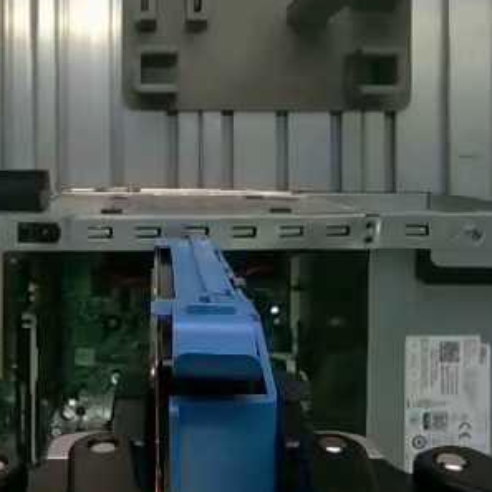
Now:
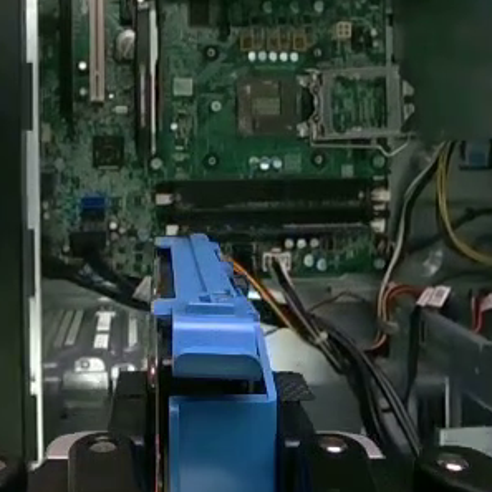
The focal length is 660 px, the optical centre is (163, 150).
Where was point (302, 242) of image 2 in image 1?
out of view
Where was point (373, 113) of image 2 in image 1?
hidden
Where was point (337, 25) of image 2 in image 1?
hidden
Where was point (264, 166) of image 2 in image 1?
hidden
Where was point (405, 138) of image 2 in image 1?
hidden
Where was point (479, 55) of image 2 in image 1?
[348, 409]
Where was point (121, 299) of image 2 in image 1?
out of view
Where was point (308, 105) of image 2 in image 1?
hidden
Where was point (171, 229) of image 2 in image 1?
out of view
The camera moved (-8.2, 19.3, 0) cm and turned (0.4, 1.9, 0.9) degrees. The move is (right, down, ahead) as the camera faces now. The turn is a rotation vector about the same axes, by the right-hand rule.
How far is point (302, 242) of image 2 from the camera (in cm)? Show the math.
Same point in image 1: out of view, so can't triangulate
Estimated depth: about 45.0 cm
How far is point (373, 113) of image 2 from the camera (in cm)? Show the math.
Same point in image 1: hidden, so can't triangulate
Estimated depth: about 46.1 cm
